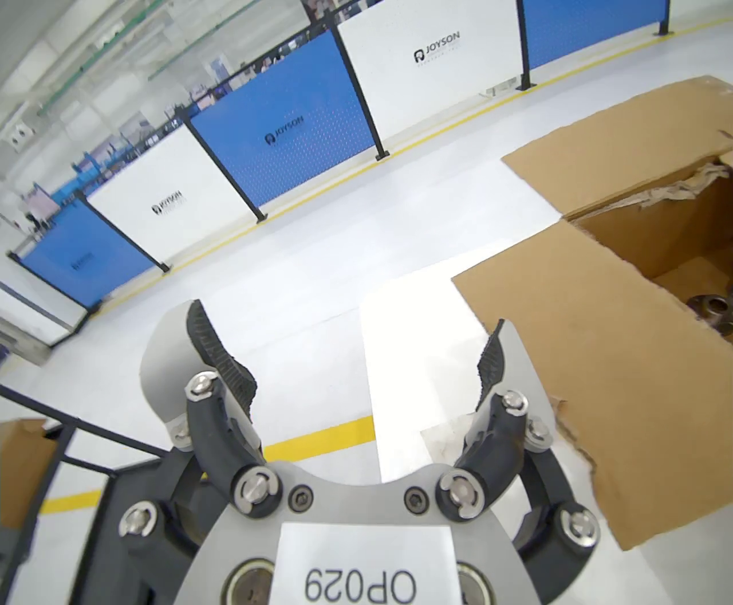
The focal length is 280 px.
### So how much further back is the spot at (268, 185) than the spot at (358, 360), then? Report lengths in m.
~1.53 metres

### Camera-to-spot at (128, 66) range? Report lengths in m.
~3.49 metres

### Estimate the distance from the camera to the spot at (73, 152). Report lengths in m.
~4.01 metres

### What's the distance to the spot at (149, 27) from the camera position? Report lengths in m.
~3.27 metres

